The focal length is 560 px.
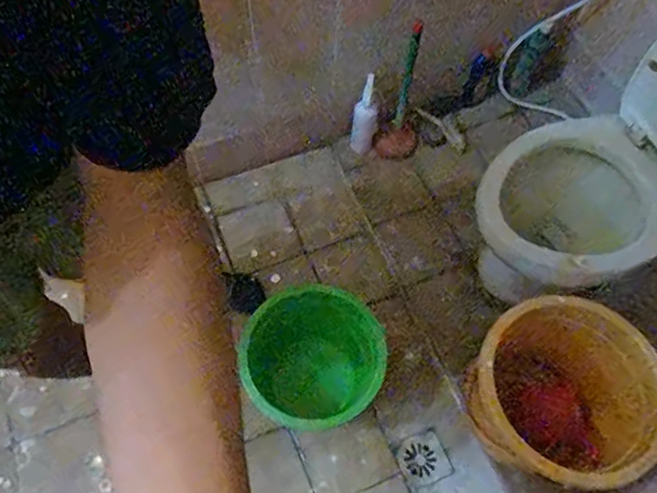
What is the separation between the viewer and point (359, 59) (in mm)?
1427

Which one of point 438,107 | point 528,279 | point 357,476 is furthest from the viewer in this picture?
point 438,107

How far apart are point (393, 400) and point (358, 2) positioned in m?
0.876

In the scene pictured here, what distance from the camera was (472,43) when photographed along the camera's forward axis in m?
1.216

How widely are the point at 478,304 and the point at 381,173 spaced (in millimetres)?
437

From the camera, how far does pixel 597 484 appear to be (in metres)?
0.937

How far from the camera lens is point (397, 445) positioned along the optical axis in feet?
4.203

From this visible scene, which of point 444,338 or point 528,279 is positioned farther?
point 444,338

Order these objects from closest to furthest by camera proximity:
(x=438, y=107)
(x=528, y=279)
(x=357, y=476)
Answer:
(x=528, y=279) < (x=357, y=476) < (x=438, y=107)

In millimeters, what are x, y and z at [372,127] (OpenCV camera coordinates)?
(117, -318, 1486)

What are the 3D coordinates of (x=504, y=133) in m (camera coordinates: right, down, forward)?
(0.386, -0.247, 1.218)

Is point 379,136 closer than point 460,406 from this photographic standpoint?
No

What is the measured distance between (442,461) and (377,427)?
16.3 centimetres

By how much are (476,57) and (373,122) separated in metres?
0.315

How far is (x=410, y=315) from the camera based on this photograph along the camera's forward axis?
54.11 inches

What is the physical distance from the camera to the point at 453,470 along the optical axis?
1.231m

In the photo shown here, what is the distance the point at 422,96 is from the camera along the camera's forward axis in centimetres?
143.8

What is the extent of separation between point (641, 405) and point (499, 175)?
506 mm

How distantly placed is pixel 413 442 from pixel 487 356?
34.6cm

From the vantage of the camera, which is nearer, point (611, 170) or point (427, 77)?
point (611, 170)

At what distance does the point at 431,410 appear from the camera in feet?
4.268

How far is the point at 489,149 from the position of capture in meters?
1.264

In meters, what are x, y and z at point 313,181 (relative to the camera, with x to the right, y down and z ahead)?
(-0.044, -0.186, 1.596)
